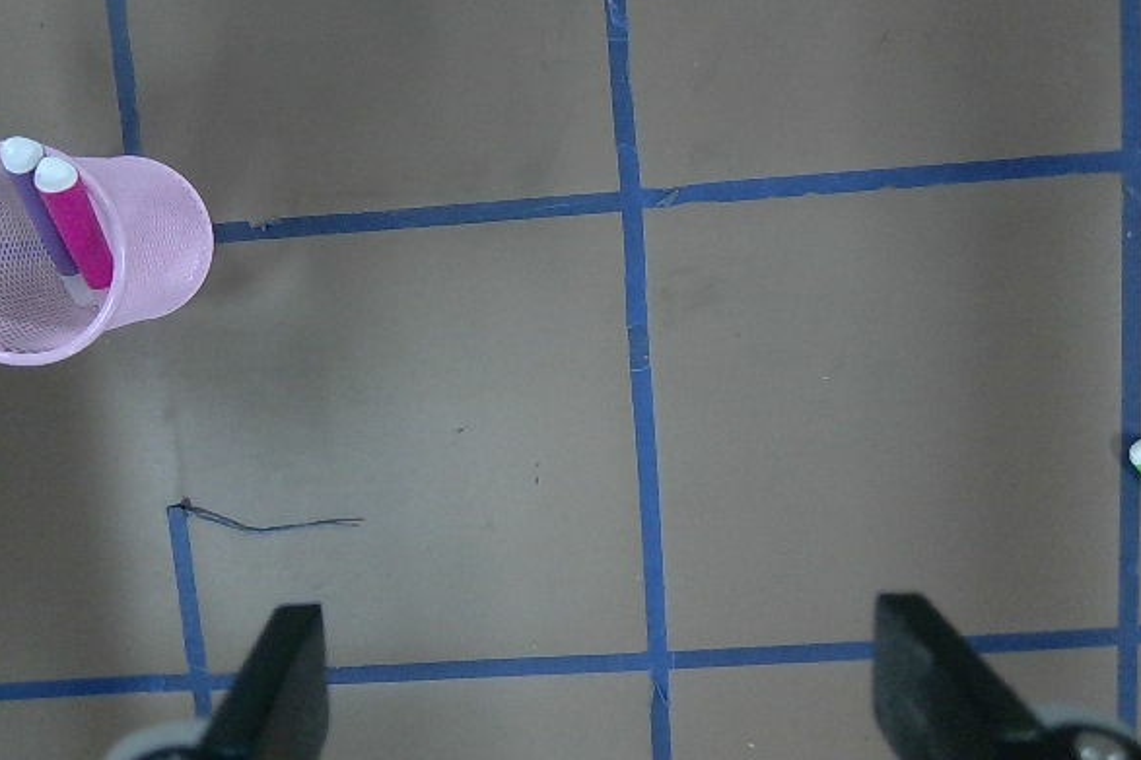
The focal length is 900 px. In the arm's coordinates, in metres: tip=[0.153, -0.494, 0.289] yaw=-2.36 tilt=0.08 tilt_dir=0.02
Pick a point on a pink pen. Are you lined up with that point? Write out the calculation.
Pink pen: at (63, 191)
Where the gripper would land: (585, 373)
Offset right in the image: about -0.202 m
Offset up in the image: about 0.090 m
Image right, in the arm's axes = (cos(yaw), sin(yaw)) = (cos(-2.36), sin(-2.36)) = (-0.710, -0.704)
Image up, in the arm's axes = (-sin(yaw), cos(yaw)) = (0.704, -0.710)
Move = offset right * image right + offset up * image up = -0.202 * (-0.710, -0.704) + 0.090 * (0.704, -0.710) = (0.207, 0.078) m
Target = tip + move = (0.153, -0.494) + (0.207, 0.078) = (0.360, -0.416) m
Distance to move = sqrt(0.207^2 + 0.078^2) = 0.221 m
Lined up (within 0.02 m)? 0.221 >= 0.02, so no
